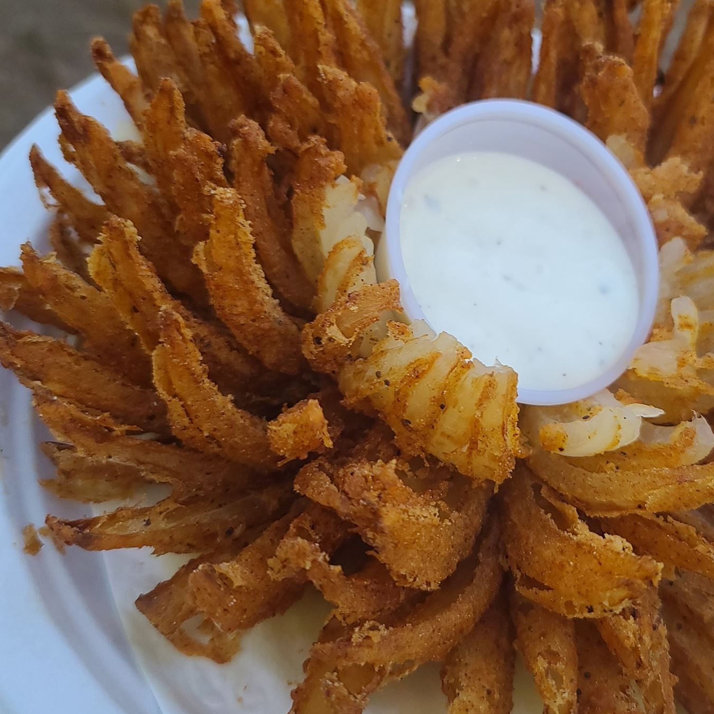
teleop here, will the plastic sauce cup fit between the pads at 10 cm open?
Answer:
Yes.
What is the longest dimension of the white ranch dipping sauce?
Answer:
Roughly 5.6 cm.
